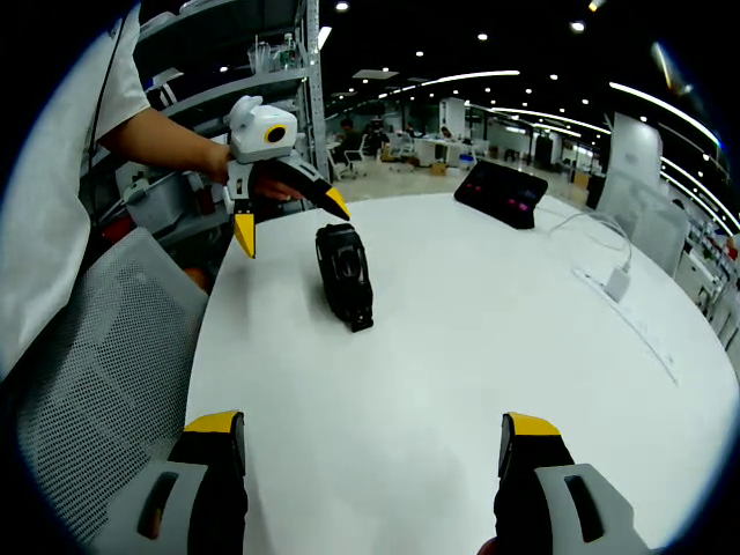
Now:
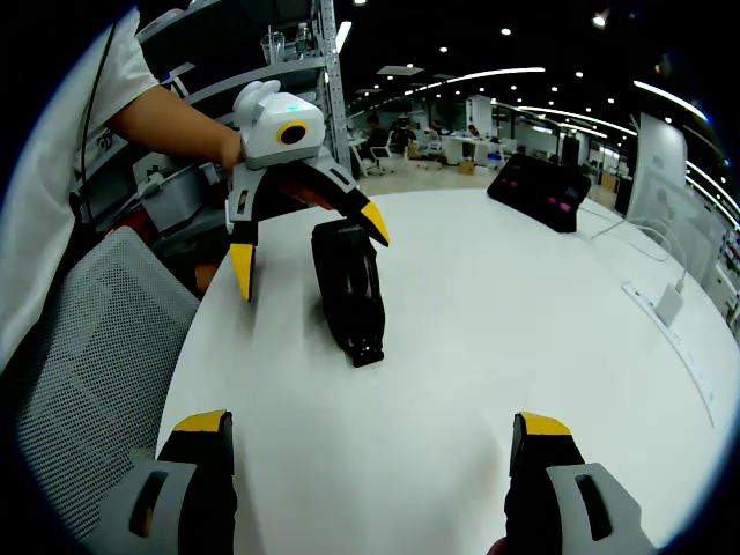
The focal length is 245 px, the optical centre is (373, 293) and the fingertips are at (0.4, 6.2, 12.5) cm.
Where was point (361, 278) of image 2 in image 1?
[356, 266]
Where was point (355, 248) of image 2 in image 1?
[350, 244]
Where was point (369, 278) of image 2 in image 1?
[361, 266]
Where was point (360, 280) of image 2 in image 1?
[355, 267]
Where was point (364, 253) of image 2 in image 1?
[358, 248]
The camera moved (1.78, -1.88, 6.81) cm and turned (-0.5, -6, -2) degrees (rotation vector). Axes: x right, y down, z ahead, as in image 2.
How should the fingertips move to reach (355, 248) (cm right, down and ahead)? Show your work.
Match in image 1: (350, 244)
Lens distortion: small
With the camera's turn undone = (350, 244) rotated by (0.5, 6, 2) degrees = (377, 242)
Shift in x = 377 − 355 = 22 px
Pixels from centre = 377 − 373 = 4 px
Depth = (focal length × move right − pixels from centre × move ahead) ÷ shift = (245 × 1.78 − 4 × 6.81) ÷ 22 = (436.1 − 27.24) ÷ 22 = 408.86 ÷ 22 = 18.6 cm
Right of the camera = (x − centre x) × depth ÷ focal length = (355 − 373) × 18.6 ÷ 245 = -1.4 cm
Down from the camera = (y − centre y) × depth ÷ focal length = (248 − 293) × 18.6 ÷ 245 = -3.4 cm
Offset = (right, down, depth) − fingertips = (-1.4, -3.4, 18.6) − (0.4, 6.2, 12.5) = (-1.8, -9.6, 6.1) cm
Between the fingers? no
